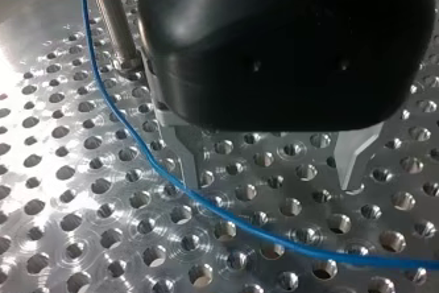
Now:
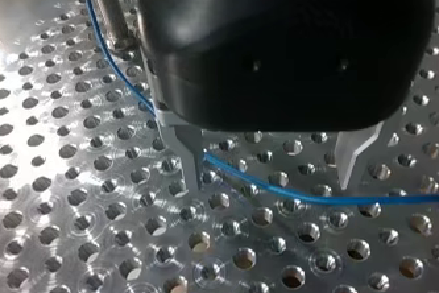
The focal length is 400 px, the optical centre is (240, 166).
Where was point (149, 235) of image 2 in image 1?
[146, 266]
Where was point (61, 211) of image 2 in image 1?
[52, 237]
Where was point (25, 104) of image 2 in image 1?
[25, 124]
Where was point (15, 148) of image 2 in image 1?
[10, 168]
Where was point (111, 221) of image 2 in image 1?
[105, 249]
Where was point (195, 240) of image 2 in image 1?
[196, 274]
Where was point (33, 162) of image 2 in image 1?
[28, 184]
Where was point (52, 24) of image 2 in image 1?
[59, 44]
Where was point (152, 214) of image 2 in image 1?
[150, 243]
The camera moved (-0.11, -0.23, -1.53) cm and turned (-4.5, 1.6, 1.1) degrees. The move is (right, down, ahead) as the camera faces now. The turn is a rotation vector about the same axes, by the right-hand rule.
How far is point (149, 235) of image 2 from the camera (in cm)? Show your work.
Same point in image 1: (146, 266)
Lens distortion: small
Without the rotation = (146, 266) rotated by (4.5, -1.6, -1.1) degrees = (137, 236)
Disparity in x = 137 − 149 = -12 px
Pixels from centre = 137 − 240 = -103 px
Depth = (focal length × move right − pixels from centre × move ahead) / disparity = (400 × (-0.11) − (-103) × (-1.53)) / (-12) = (-44 − 157.59) / (-12) = -201.59 / (-12) = 16.8 cm
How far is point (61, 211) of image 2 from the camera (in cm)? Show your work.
Same point in image 1: (52, 237)
Lens distortion: small
Without the rotation = (52, 237) rotated by (4.5, -1.6, -1.1) degrees = (41, 209)
Disparity in x = 41 − 61 = -20 px
Pixels from centre = 41 − 240 = -199 px
Depth = (focal length × move right − pixels from centre × move ahead) / disparity = (400 × (-0.11) − (-199) × (-1.53)) / (-20) = (-44 − 304.47) / (-20) = -348.47 / (-20) = 17.4 cm
